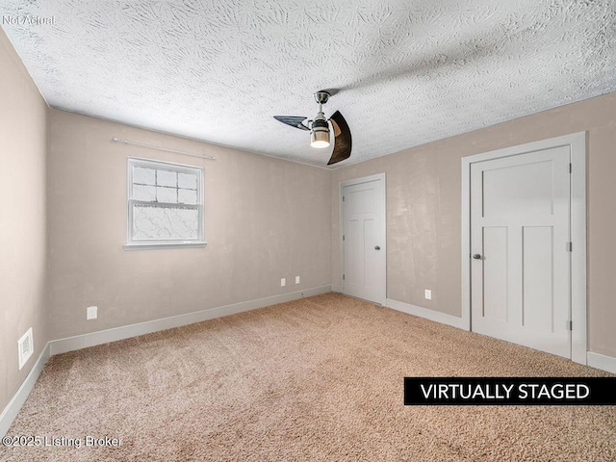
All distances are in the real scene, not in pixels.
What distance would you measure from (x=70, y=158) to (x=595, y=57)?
14.3ft

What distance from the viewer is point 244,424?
5.46 feet

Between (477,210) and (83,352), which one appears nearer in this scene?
(83,352)

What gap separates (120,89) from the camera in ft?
7.33

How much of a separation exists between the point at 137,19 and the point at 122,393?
2451mm

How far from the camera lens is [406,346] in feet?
9.07

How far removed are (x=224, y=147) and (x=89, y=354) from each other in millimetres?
2770

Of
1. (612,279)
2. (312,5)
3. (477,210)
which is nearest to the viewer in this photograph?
(312,5)

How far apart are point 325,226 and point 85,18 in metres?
3.94

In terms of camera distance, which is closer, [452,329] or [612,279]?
[612,279]

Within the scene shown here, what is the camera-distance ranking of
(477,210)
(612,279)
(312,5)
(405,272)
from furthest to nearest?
(405,272)
(477,210)
(612,279)
(312,5)

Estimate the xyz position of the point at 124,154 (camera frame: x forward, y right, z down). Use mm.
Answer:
(2969, -2021, -843)

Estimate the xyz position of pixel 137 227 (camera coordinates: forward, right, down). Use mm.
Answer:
(3094, -1963, -39)

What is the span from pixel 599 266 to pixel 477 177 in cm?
133

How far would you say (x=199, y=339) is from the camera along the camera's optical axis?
2955mm

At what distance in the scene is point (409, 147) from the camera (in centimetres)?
378

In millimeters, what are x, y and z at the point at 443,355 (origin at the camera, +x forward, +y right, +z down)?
(2551, 1281, 1181)

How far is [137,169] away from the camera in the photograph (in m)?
3.10

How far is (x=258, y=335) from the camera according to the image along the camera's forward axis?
304cm

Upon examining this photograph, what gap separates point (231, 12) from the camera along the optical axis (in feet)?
4.73

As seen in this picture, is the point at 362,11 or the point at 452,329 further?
the point at 452,329

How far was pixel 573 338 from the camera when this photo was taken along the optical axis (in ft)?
8.05

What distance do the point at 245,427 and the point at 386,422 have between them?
2.86ft
